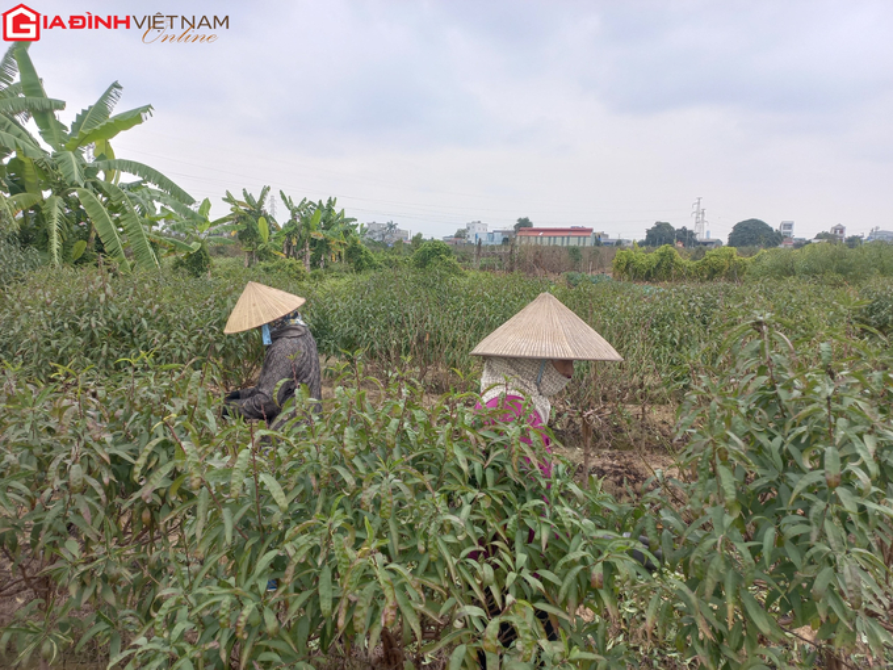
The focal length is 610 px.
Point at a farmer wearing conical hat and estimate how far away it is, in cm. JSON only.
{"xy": [533, 382], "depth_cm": 205.1}
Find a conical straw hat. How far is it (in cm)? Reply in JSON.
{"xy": [546, 335], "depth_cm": 205.1}
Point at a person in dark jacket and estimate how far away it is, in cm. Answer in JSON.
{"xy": [279, 356], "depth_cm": 258.4}
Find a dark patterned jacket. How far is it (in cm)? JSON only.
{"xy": [279, 368], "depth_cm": 258.1}
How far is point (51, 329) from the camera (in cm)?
333.1
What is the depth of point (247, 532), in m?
1.401
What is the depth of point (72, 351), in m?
3.180
